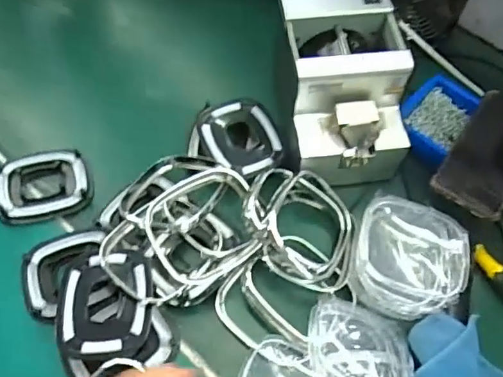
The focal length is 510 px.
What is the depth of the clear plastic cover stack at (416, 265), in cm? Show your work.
Endpoints: (405, 198), (405, 320)
True size ~ 12.7 cm
Apparent size = 320 - 198 = 122 px
Distance from the camera = focal length * true size / apparent size = 510 * 12.7 / 122 = 53.1 cm
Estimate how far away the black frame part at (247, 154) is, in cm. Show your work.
Endpoints: (188, 145), (283, 145)
True size ~ 11.5 cm
Apparent size = 283 - 188 = 95 px
Distance from the camera = focal length * true size / apparent size = 510 * 11.5 / 95 = 61.7 cm
